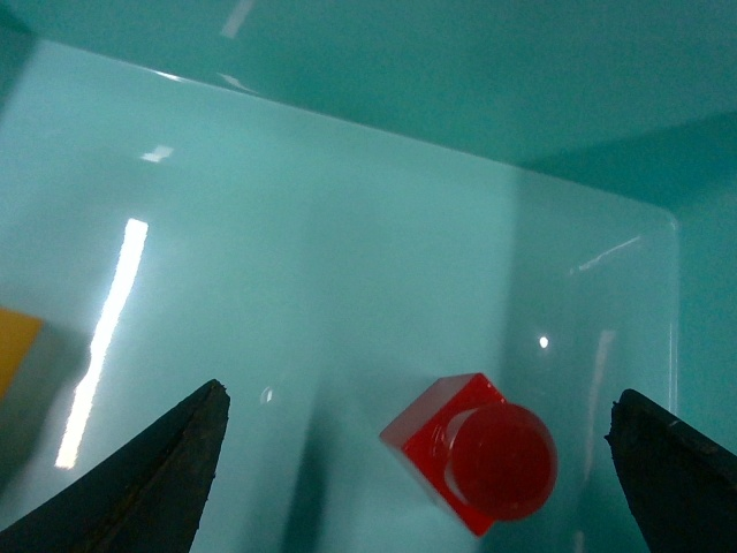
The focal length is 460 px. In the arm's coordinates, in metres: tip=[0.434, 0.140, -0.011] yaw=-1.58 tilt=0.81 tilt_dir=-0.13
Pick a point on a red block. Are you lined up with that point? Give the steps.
Red block: at (478, 455)
Where the gripper would land, going straight down: (378, 402)
Gap right in the picture ≈ 0.016 m
Gap up in the picture ≈ -0.014 m
Picture right, in the arm's axes = (cos(yaw), sin(yaw)) = (cos(-1.58), sin(-1.58)) = (-0.009, -1.000)
Picture up, in the arm's axes = (-sin(yaw), cos(yaw)) = (1.000, -0.009)
Move = gap right * picture right + gap up * picture up = 0.016 * (-0.009, -1.000) + (-0.014) * (1.000, -0.009) = (-0.014, -0.016) m
Target = tip + move = (0.434, 0.140) + (-0.014, -0.016) = (0.420, 0.124) m
Distance to move = sqrt((-0.014)^2 + (-0.016)^2) = 0.021 m
Lined up (within 0.02 m)? 0.021 >= 0.02, so no
